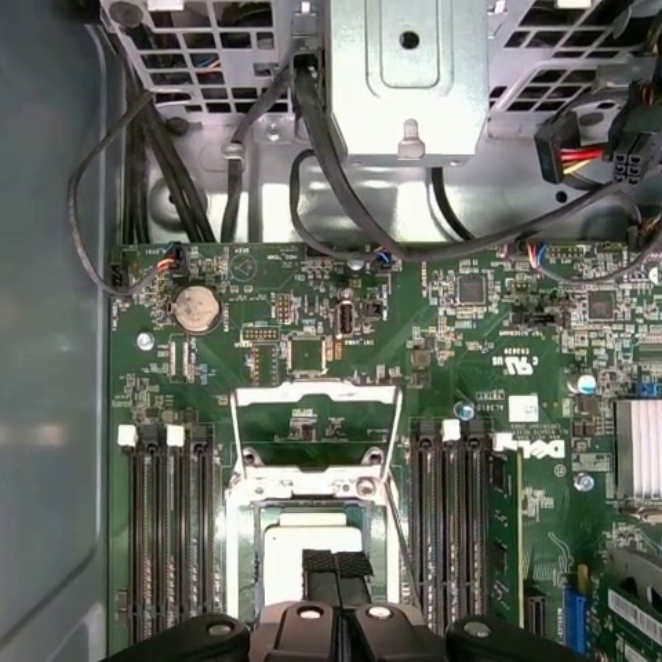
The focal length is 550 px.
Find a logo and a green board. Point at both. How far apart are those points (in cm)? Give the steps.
Logo: pixel (537, 448), depth ≈ 24.1 cm
Green board: pixel (477, 331), depth ≈ 24.4 cm
Difference in the image plane ≈ 5.8 cm
Depth difference = 24.4 - 24.1 = 0.3 cm
Straight-line distance = √(difference in the image plane² + depth difference²) = √(5.8² + 0.3²) = 5.8 cm
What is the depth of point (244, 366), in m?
0.24
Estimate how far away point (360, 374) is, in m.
0.24
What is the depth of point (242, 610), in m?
0.24
